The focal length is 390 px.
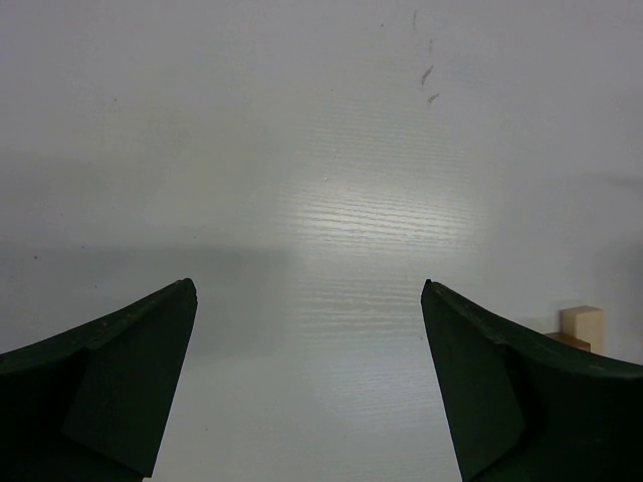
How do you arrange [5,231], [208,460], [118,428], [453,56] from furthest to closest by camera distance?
1. [453,56]
2. [208,460]
3. [5,231]
4. [118,428]

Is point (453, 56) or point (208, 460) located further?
point (453, 56)

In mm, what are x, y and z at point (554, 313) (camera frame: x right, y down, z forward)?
(193, 61, 329)

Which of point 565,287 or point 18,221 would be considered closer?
point 18,221

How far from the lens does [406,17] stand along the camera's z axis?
0.278 meters

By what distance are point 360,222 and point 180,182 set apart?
0.123 meters

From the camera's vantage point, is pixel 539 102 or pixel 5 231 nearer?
pixel 5 231

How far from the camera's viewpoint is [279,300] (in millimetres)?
269

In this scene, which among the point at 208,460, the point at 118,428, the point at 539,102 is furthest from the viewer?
the point at 539,102

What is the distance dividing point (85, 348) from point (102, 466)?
0.029 metres

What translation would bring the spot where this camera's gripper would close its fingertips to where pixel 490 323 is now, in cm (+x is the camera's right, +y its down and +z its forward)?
(4.9, 0.2, -5.0)

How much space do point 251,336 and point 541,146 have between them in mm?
269

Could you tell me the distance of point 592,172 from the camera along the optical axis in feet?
1.081

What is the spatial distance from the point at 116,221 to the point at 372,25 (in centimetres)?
21.5

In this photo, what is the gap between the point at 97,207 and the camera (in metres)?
0.238

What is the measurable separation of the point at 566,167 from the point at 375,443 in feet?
0.882

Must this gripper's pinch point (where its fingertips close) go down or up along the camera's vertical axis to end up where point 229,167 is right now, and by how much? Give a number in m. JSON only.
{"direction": "up", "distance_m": 0.067}

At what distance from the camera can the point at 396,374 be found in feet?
0.968

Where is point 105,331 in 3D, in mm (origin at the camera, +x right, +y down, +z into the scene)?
(-53, 22, 94)

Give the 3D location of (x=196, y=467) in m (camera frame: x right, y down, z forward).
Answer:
(-0.087, 0.152, 0.262)

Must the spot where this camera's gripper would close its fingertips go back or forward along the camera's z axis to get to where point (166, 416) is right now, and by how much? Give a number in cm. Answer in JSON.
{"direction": "back", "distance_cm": 2.5}

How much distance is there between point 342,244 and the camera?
0.278m

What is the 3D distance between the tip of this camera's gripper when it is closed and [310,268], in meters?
0.124

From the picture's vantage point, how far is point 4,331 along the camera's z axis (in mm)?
230

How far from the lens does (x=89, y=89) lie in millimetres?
233

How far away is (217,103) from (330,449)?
0.831 ft

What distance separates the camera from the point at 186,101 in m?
0.246
